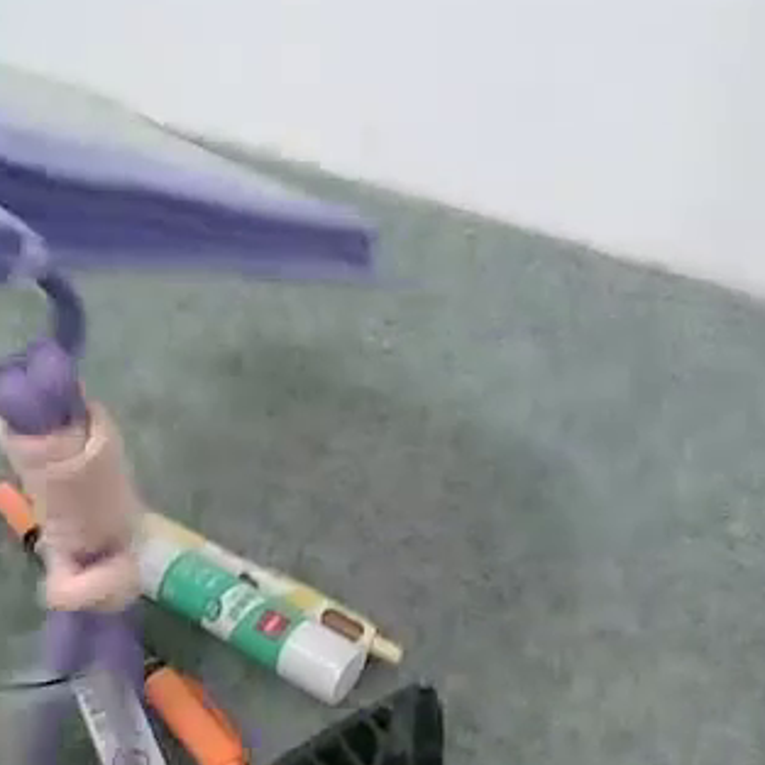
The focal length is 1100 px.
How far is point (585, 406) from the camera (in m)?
0.480
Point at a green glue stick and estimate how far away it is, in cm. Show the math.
Position in the image: (191, 585)
Edge pixels: (229, 644), (261, 591)
Apparent span = √((261 - 229)² + (644 - 591)²) = 62 px
Actual span ≈ 1.9 cm
Distance from the camera = focal length · actual span / apparent span = 1100 · 1.9 / 62 = 33.7 cm
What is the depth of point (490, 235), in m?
0.566
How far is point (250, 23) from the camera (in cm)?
54.1
